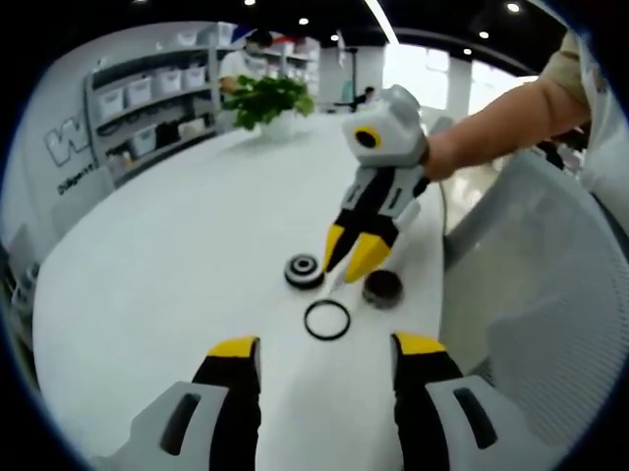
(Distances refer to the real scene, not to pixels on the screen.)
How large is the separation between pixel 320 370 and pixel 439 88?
541.4cm

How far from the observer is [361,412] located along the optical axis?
124mm

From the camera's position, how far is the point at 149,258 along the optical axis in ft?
0.853

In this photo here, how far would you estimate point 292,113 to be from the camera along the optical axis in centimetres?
71.4

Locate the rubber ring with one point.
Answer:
(306, 321)

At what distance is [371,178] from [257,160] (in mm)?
469

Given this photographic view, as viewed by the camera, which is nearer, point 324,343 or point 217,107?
point 324,343

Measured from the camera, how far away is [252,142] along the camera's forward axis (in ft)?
2.588

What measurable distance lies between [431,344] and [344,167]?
1.578ft

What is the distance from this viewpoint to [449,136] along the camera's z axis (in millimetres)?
201

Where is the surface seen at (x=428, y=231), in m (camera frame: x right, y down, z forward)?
(0.168, -0.016, 0.299)

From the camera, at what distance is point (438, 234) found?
0.962 ft

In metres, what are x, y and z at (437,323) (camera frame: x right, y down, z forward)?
(0.122, 0.086, 0.182)

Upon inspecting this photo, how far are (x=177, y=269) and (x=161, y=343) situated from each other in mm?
116

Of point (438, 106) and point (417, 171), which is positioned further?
point (438, 106)

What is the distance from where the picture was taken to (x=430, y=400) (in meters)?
0.047

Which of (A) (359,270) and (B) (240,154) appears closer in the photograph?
(A) (359,270)

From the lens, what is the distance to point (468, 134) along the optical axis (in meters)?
0.189
